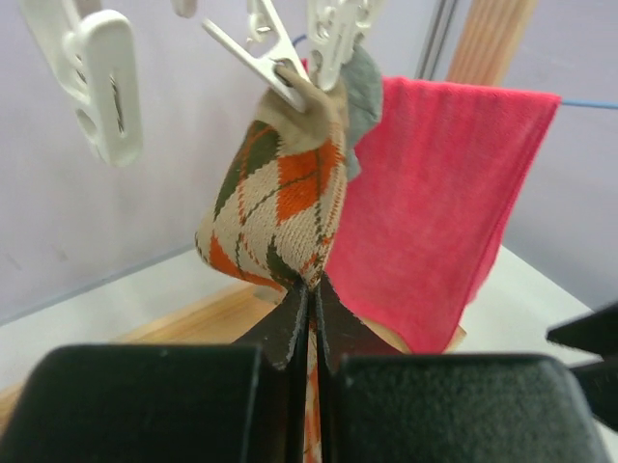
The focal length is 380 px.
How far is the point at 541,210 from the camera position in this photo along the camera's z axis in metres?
0.704

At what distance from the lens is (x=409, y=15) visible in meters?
0.667

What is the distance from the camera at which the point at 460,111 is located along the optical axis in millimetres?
308

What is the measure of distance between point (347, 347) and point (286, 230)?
0.061 meters

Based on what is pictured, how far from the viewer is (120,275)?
0.580 metres

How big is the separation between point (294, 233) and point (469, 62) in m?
0.298

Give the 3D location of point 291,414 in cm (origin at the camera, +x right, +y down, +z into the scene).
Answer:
(-0.3, 2.6, 5.4)

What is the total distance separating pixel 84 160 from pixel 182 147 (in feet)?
0.415

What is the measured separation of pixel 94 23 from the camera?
3.40 inches

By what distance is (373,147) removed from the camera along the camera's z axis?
366 millimetres

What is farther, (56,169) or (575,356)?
(575,356)

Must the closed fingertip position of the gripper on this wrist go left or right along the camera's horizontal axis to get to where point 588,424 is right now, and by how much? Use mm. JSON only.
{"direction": "right", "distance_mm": 24}

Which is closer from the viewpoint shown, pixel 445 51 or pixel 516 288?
pixel 516 288

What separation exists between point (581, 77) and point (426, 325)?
1.536ft

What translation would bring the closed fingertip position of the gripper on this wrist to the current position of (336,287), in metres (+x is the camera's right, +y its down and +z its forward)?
(0.032, 0.057, 0.371)

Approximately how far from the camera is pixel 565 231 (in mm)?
683

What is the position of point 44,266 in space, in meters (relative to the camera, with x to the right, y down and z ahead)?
(-0.367, 0.046, 0.509)

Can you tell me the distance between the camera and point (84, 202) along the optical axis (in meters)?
0.491

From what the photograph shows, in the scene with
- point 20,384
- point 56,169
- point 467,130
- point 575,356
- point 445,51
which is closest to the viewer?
point 467,130

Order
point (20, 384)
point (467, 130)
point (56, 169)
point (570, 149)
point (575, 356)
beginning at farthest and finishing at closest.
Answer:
point (570, 149), point (575, 356), point (56, 169), point (20, 384), point (467, 130)

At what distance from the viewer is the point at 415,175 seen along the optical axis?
0.359 metres

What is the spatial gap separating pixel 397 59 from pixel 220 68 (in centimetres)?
37.0

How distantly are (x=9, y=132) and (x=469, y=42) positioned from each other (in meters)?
0.469

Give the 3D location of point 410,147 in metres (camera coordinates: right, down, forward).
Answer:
(0.088, -0.078, 0.344)

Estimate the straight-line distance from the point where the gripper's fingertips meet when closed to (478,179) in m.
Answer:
0.246

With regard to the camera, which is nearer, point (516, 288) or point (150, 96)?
point (150, 96)

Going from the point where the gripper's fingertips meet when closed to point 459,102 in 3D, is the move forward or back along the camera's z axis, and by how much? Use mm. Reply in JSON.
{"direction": "forward", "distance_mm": 155}
